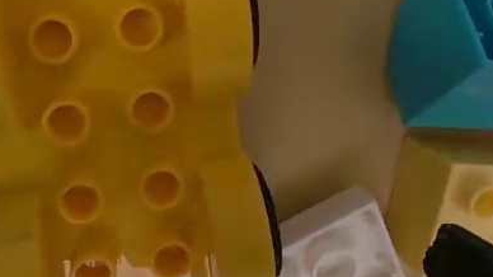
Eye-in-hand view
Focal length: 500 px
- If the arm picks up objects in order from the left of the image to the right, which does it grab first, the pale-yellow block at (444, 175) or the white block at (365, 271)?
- The white block
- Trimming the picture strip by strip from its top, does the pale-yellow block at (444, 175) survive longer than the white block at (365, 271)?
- No
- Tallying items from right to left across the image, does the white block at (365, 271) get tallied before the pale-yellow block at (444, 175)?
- No
